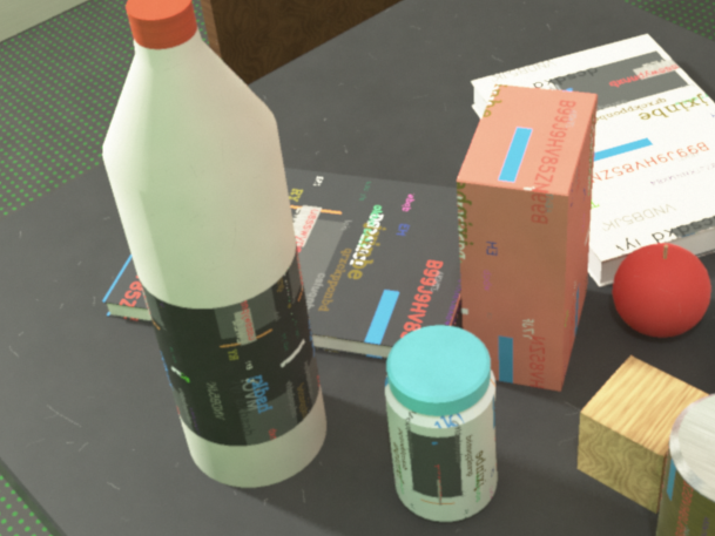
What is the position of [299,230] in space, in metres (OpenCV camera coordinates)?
(-0.042, -0.027, 0.886)

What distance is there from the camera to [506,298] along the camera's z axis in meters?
0.729

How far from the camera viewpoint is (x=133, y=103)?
1.896 feet

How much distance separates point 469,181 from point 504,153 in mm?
31

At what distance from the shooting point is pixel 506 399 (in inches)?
30.39

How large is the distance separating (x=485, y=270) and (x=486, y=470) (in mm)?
118

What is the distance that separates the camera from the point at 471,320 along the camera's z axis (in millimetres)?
752

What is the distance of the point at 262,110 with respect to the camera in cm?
60.6

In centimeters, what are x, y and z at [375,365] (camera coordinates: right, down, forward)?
(1.2, 6.4, 80.3)

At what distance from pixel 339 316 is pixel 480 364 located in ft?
0.619

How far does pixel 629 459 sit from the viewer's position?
68.6 centimetres

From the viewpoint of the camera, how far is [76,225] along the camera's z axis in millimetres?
935

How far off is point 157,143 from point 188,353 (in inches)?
5.40

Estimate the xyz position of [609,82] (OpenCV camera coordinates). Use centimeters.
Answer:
(20.1, -14.8, 96.6)

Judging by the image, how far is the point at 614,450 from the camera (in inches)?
27.20

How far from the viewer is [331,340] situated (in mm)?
810
